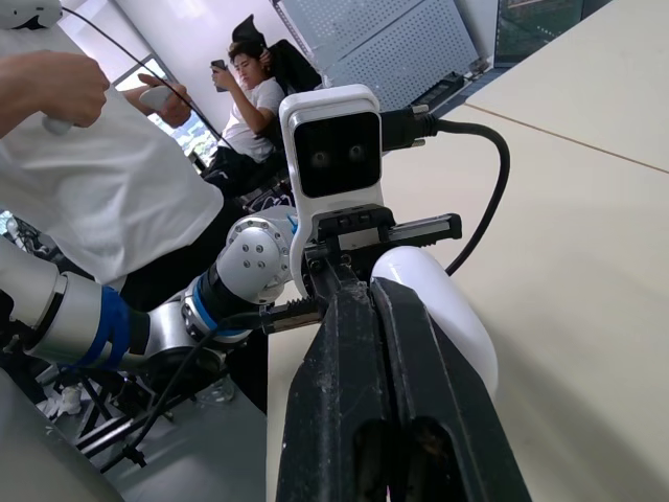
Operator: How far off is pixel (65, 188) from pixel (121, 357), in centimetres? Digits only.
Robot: 55.8
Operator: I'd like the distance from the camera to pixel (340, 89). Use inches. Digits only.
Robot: 7.3
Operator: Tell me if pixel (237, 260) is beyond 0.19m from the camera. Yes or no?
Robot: yes
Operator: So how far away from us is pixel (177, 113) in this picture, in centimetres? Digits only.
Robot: 89.3
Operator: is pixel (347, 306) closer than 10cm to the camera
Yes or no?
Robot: yes
